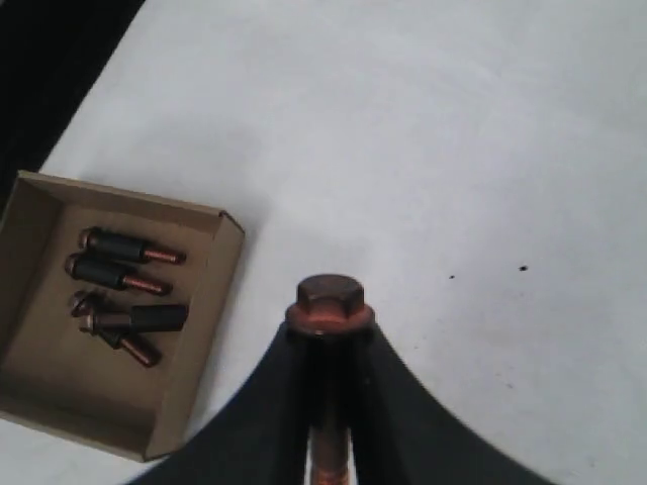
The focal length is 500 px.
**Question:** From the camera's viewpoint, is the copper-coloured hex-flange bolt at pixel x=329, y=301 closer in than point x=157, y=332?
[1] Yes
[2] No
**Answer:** 1

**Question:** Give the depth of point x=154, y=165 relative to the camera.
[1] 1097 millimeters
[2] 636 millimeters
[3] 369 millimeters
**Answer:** 3

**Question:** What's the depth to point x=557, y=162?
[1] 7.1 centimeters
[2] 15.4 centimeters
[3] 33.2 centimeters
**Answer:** 3

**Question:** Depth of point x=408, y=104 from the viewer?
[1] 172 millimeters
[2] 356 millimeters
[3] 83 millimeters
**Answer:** 2

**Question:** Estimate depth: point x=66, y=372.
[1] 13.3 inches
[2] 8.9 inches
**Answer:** 1

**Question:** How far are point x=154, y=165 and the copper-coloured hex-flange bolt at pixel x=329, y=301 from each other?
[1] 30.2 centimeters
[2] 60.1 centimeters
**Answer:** 1

